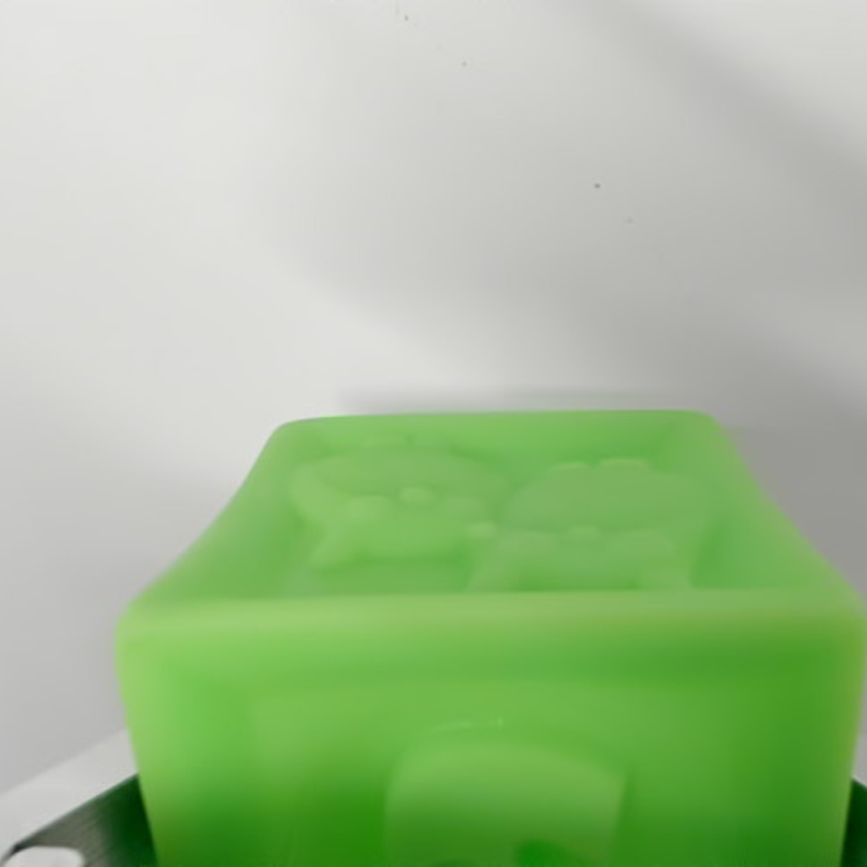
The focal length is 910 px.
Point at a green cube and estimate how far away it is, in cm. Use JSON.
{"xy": [510, 640], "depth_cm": 7.0}
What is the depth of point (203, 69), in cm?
11.9
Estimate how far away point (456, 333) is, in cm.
12.9
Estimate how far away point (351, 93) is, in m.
0.120
